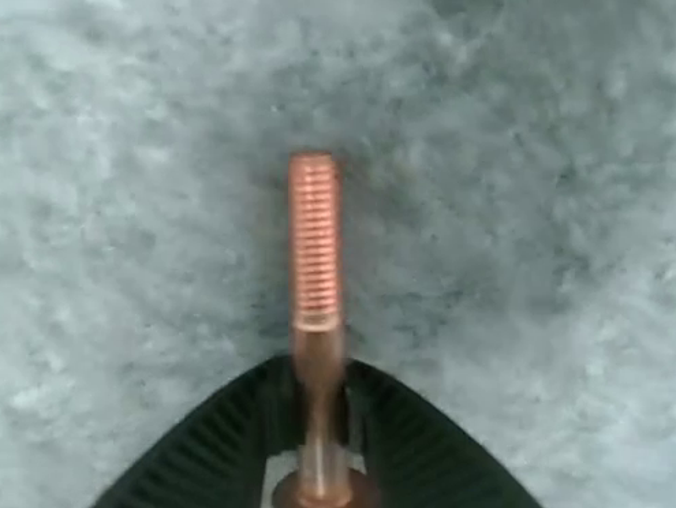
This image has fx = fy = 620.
* **distance between the spot at pixel [332, 7] and the copper bolt located at [316, 258]:** 41 mm
* **the copper bolt located at [316, 258] distance from lens:** 110 mm
* **depth of the spot at pixel [585, 495]:** 139 mm
* **the spot at pixel [454, 381] depth value:** 127 mm
